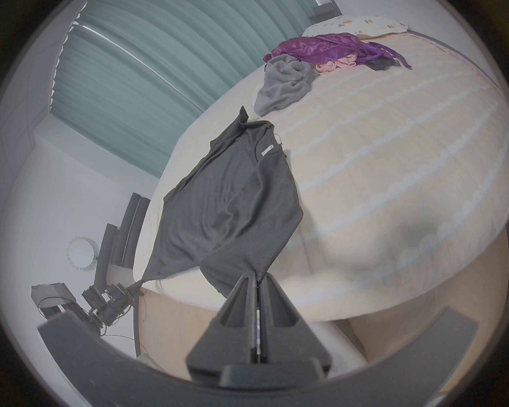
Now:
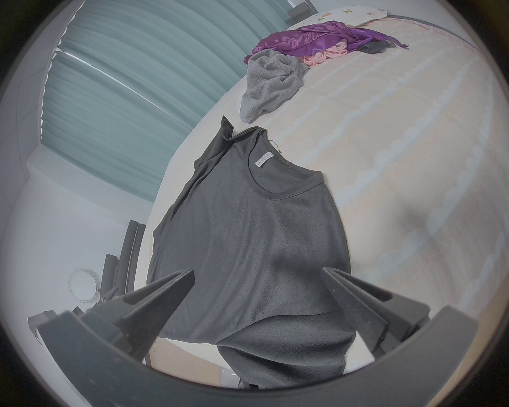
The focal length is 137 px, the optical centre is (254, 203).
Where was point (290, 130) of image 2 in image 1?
[292, 128]
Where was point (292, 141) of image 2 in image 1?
[291, 137]
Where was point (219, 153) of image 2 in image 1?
[234, 136]
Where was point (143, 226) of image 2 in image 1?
[146, 199]
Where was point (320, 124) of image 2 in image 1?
[314, 127]
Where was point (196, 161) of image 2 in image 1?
[212, 141]
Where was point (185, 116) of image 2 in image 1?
[199, 97]
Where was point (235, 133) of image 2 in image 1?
[248, 121]
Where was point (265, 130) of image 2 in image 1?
[272, 125]
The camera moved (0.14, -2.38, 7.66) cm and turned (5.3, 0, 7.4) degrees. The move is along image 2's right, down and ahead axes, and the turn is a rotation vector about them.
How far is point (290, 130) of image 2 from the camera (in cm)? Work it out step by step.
In image 1: (292, 128)
Lens distortion: too large to triangulate
Estimated depth ≈ 21.8 cm
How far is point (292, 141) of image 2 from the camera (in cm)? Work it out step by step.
In image 1: (291, 137)
Lens distortion: too large to triangulate
Estimated depth ≈ 20.6 cm
